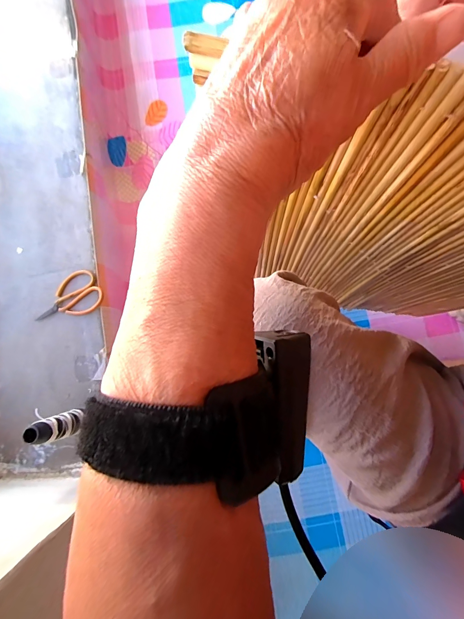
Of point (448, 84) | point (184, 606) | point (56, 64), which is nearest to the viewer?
point (184, 606)

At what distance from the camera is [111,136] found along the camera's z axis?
71.8 centimetres

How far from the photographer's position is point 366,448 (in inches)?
9.31

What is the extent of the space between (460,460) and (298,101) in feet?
0.94

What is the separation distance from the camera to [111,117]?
727 millimetres

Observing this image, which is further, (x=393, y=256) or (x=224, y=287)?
(x=393, y=256)

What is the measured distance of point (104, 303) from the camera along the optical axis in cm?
52.7

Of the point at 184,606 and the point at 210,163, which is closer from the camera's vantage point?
the point at 184,606

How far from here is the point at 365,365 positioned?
23.5 cm

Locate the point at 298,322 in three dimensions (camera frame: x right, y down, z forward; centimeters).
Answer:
(4.9, 0.9, 22.7)

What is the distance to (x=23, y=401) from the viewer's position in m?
0.50

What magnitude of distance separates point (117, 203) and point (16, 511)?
58.5 centimetres

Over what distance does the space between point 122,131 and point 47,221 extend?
0.33 metres

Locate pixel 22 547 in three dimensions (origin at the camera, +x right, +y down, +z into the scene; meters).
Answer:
(-0.198, 0.224, 0.289)

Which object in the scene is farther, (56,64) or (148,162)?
(148,162)

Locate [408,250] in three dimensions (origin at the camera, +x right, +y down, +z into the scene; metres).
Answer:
(0.190, -0.064, 0.329)

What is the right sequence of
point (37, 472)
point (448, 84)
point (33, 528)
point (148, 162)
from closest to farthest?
1. point (448, 84)
2. point (33, 528)
3. point (37, 472)
4. point (148, 162)

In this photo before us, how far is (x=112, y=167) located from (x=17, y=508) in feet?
2.16

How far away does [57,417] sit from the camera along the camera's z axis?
423mm

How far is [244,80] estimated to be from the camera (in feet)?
0.35

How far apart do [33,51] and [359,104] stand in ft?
2.53

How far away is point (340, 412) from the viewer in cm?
23.0

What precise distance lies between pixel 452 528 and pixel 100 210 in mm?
652
